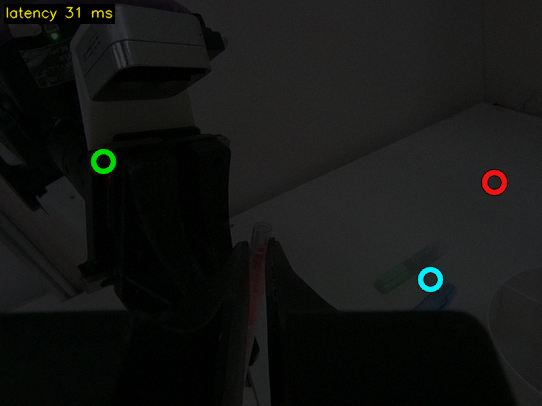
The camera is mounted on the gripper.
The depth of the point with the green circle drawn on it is 15.7 centimetres.
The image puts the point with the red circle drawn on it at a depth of 57.2 centimetres.
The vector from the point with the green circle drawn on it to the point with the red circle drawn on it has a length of 61.4 centimetres.
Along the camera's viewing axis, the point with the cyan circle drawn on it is 46.1 centimetres out.
